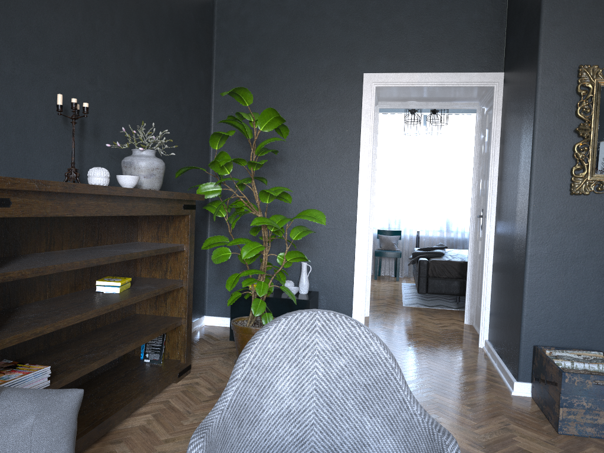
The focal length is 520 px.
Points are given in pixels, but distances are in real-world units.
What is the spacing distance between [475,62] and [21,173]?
3514 millimetres

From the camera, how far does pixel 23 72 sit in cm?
239

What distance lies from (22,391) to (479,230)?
4.58 m

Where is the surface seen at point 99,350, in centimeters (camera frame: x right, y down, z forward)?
(-99, 57, 257)

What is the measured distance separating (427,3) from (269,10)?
1357 millimetres

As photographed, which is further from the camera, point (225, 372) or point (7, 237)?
point (225, 372)

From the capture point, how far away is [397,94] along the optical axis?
4977 mm

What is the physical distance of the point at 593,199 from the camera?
3.16 metres

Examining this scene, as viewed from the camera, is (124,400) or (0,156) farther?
(124,400)

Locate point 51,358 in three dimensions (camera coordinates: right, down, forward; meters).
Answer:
(-1.15, 0.57, 2.41)

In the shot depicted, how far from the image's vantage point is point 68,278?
2717 millimetres

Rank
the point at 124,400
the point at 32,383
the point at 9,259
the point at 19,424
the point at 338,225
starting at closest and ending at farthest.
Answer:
the point at 19,424 < the point at 32,383 < the point at 9,259 < the point at 124,400 < the point at 338,225

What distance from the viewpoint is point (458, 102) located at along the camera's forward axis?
5.23 meters

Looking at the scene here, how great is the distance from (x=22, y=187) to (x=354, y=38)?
3427mm

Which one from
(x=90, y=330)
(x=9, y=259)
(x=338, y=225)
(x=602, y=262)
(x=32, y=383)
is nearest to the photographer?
(x=32, y=383)

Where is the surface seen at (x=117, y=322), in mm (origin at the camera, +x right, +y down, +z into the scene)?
(-1120, 531, 3177)

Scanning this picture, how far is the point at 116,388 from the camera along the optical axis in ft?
9.32

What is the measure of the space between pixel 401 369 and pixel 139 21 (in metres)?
2.94

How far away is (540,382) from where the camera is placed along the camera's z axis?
3.05 metres

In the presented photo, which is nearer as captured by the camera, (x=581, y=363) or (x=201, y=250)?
(x=581, y=363)

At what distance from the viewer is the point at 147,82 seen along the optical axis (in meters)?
3.54

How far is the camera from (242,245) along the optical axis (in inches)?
187

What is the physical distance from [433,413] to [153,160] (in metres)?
2.10
